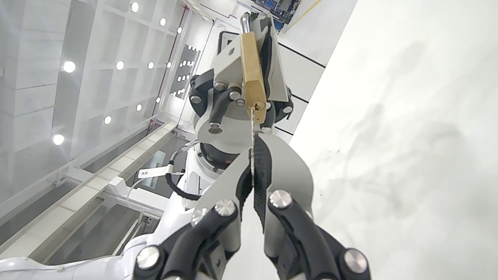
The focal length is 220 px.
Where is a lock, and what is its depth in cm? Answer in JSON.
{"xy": [253, 71], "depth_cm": 11.1}
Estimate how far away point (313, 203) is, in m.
0.35
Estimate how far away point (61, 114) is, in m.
3.78
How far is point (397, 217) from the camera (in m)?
0.19
